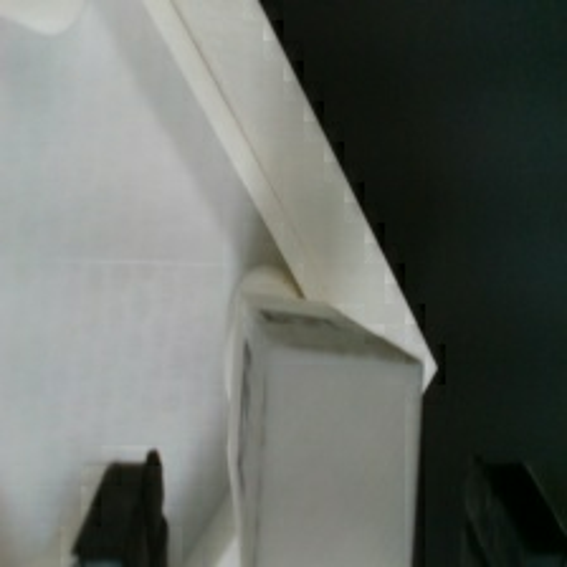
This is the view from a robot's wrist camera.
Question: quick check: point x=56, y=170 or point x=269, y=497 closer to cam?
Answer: Point x=269, y=497 is nearer.

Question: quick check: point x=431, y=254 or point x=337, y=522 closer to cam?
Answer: Point x=337, y=522 is nearer.

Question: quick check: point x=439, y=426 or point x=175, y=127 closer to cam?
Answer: Point x=175, y=127 is nearer.

